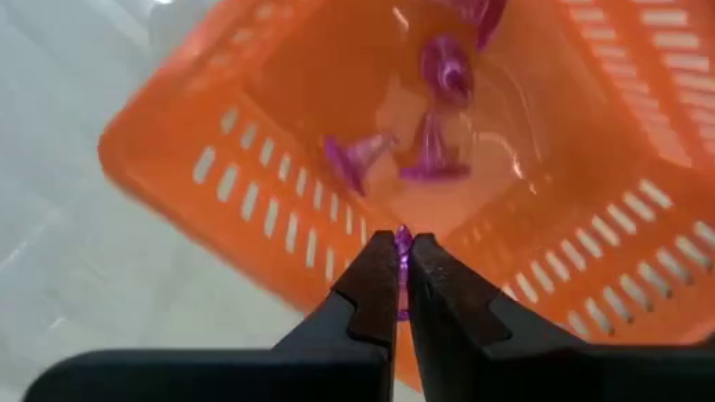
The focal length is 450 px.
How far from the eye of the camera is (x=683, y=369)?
0.116ft

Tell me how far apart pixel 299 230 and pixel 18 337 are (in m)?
0.130

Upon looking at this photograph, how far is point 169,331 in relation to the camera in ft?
0.589

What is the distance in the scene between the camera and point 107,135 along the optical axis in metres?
0.082

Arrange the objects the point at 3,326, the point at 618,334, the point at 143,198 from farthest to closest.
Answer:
the point at 3,326, the point at 618,334, the point at 143,198

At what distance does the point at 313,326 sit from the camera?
65mm

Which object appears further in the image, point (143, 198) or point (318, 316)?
point (143, 198)

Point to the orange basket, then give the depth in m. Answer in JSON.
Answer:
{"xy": [273, 115], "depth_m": 0.138}

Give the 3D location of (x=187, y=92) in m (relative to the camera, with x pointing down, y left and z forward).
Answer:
(-0.021, 0.033, 0.088)

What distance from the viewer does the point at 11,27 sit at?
12.2 cm

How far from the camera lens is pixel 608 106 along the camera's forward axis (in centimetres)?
14.9

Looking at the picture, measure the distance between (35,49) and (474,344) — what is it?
5.43 inches

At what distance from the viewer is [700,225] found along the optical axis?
0.463 ft

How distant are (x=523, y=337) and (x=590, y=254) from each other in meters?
0.117

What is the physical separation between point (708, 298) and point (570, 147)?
61 millimetres

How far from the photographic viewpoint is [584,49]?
0.135 metres

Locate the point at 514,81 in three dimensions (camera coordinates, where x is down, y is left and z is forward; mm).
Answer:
(-39, -51, 142)

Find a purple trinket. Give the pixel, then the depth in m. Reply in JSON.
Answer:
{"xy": [403, 246], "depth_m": 0.100}

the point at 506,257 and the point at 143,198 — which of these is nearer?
the point at 143,198
